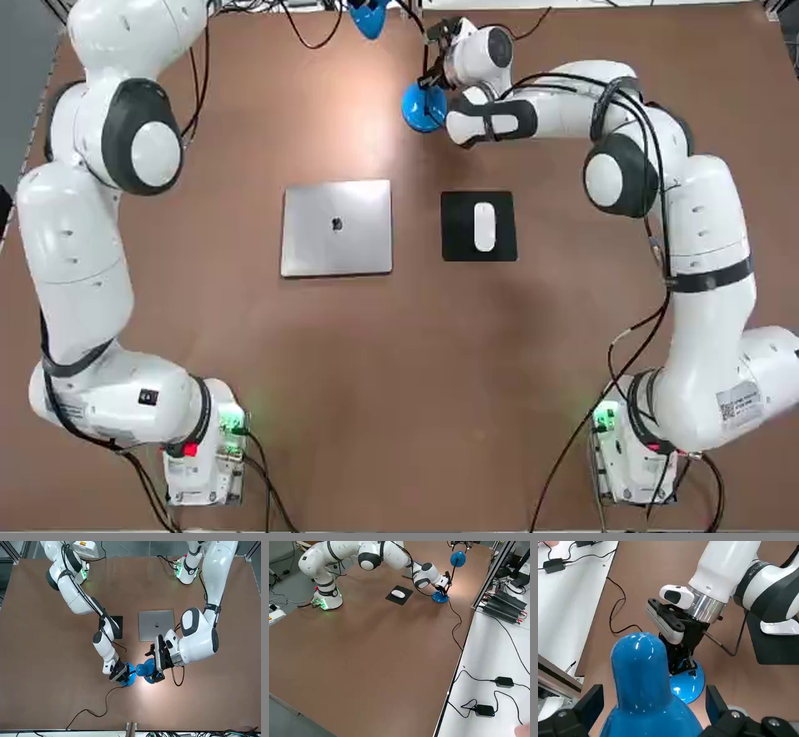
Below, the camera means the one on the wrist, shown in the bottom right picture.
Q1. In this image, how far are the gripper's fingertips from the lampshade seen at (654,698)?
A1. around 28 mm

